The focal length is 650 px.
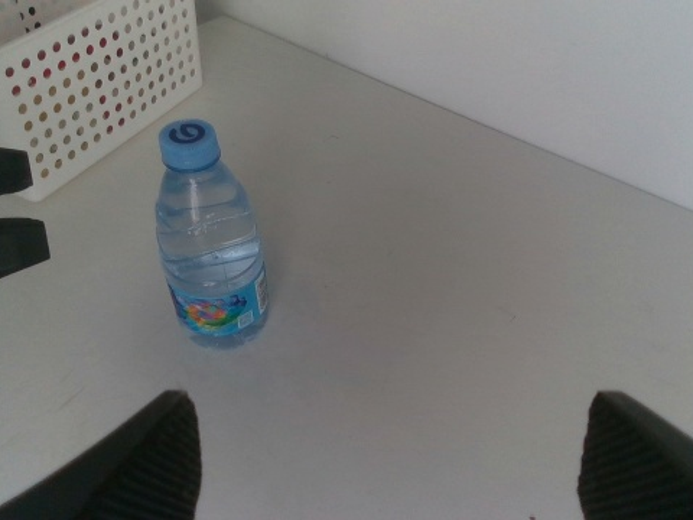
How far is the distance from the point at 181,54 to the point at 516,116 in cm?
34.2

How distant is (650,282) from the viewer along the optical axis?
1.704 feet

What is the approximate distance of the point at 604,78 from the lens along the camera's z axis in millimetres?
559

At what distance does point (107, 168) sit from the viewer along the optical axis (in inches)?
24.56

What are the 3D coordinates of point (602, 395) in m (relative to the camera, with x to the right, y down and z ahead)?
(0.044, 0.023, 0.113)

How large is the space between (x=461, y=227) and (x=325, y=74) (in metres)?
0.306

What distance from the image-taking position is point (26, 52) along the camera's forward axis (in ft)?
1.622

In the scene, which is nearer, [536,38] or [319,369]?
[319,369]

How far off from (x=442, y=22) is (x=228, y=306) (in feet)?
1.207

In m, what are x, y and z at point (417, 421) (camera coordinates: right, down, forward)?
(0.046, 0.104, 0.422)

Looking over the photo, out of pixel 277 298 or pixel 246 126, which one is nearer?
pixel 277 298

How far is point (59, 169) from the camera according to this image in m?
0.585

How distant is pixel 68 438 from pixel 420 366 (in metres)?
0.232

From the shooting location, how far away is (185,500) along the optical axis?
4.33 inches

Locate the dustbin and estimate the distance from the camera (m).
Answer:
(70,72), 0.546 m

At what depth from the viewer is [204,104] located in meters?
0.715

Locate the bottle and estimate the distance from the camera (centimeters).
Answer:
(210, 247), 39.0 centimeters

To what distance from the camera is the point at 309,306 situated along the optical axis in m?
0.495

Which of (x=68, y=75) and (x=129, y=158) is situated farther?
(x=129, y=158)
